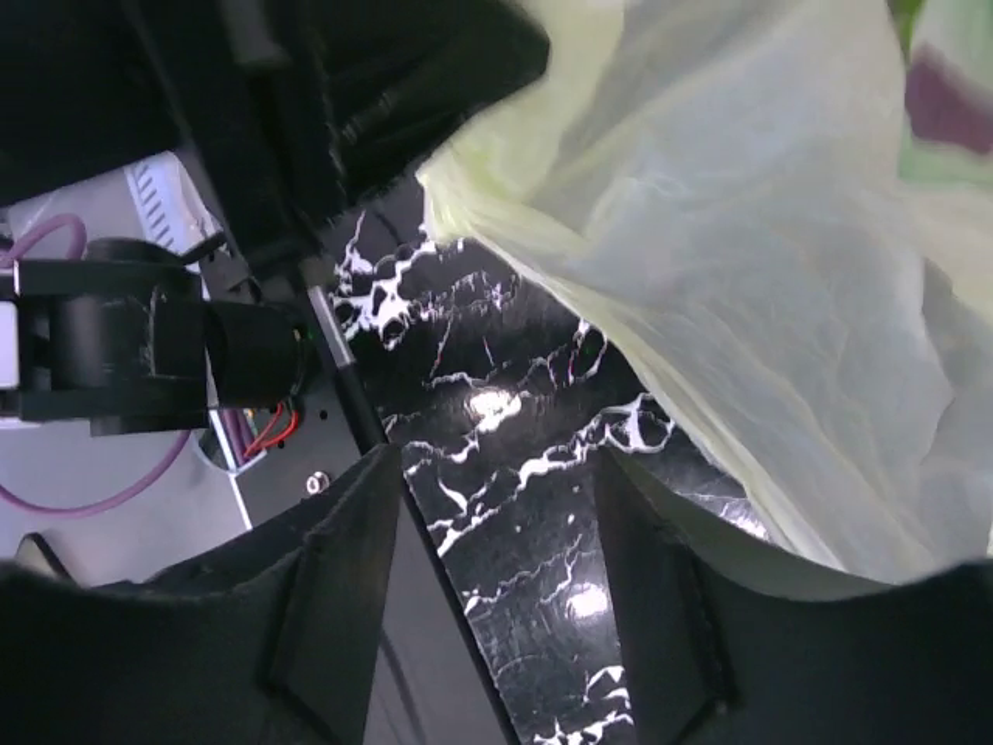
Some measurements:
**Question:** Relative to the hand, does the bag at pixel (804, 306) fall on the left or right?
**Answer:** Right

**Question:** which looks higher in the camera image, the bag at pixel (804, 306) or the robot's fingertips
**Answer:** The bag at pixel (804, 306)

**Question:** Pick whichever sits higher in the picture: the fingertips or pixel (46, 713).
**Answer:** The fingertips

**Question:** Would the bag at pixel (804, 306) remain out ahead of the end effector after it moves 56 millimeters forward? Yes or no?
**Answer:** Yes

